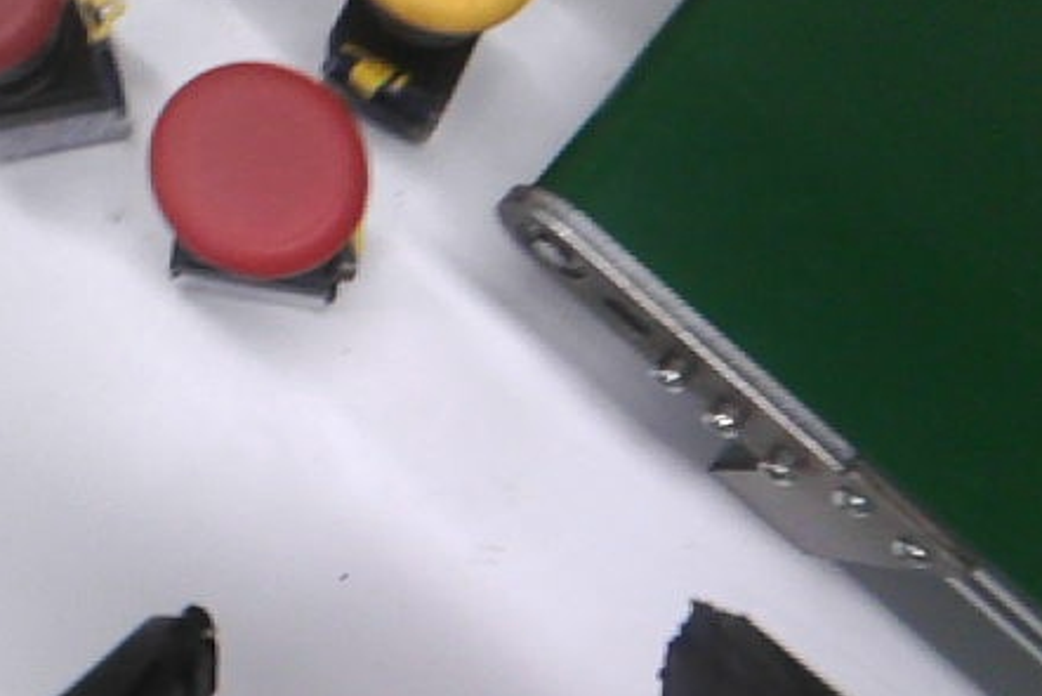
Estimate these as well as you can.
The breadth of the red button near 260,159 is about 0.037 m.
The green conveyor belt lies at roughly 0.226 m from the camera.
